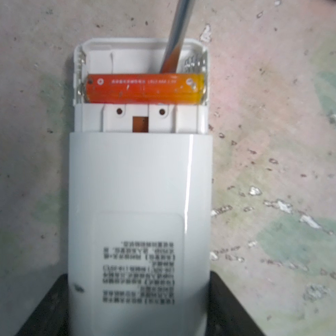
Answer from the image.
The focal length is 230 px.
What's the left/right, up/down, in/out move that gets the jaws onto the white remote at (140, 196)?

right 0.2 cm / up 3.7 cm / forward 0.5 cm

